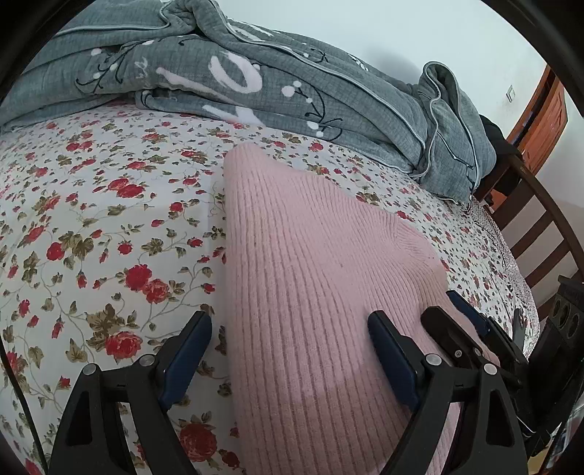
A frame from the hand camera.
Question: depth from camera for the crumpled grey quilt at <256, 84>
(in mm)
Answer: 278

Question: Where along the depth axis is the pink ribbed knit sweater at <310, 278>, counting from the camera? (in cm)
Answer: 11.4

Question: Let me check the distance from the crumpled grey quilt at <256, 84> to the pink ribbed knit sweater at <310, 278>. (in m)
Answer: 0.329

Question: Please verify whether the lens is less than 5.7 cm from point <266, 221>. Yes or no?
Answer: No.

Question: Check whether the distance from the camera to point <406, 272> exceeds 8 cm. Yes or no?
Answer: Yes.

